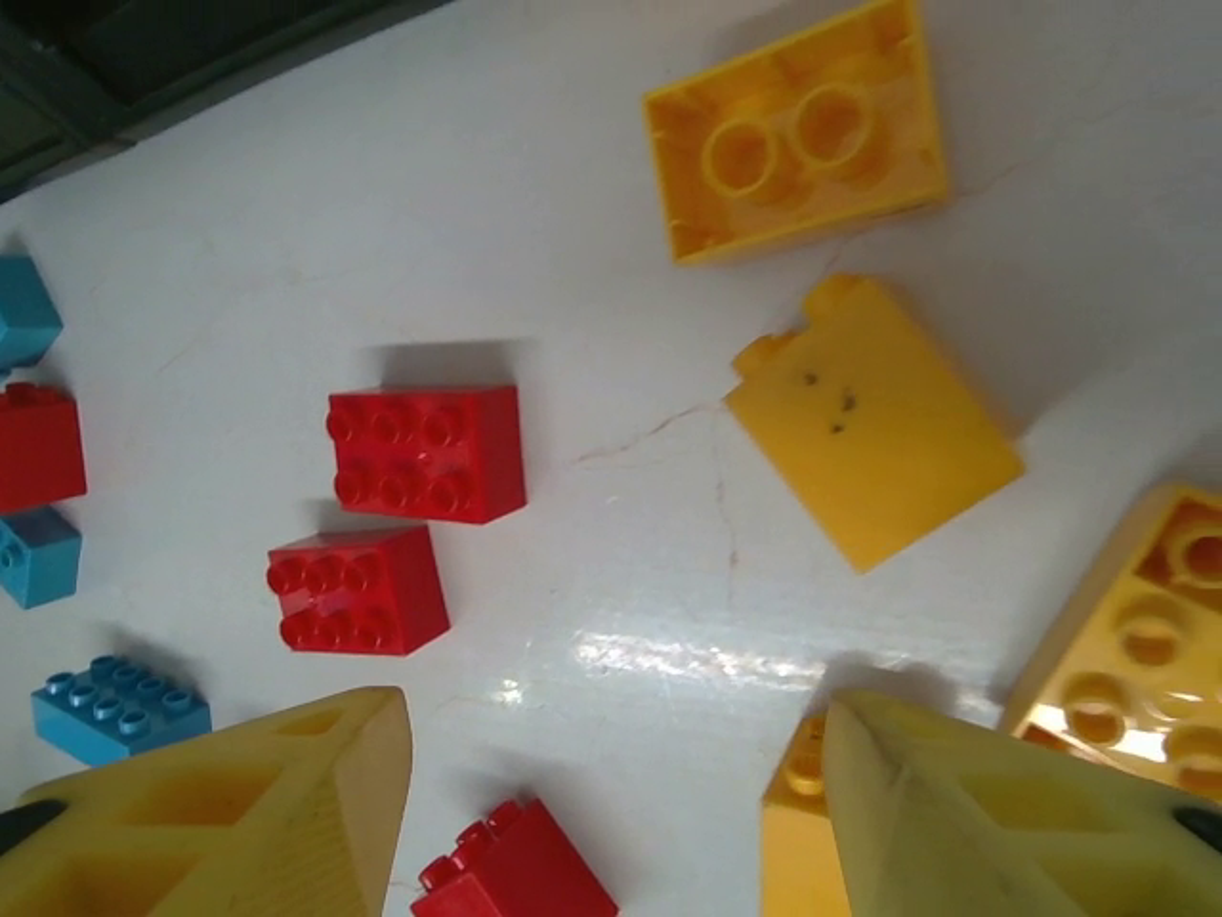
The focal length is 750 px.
Which appears later when sweeping across the photo from right to left, the yellow-orange lego at pixel <1121, 679> or the yellow lego at pixel <867, 421>?
the yellow lego
Which half of the photo should I crop off to keep the light blue lego at pixel <41, 543>, left or right?
right
If this image were mirrored left-to-right, would the yellow lego at pixel <867, 421> then be to the left or right of the light blue lego at pixel <41, 543>?
left
If you stood in front of the camera, facing it, which way, left or right, would you turn your head to look straight at the yellow-orange lego at pixel <1121, 679>?
left
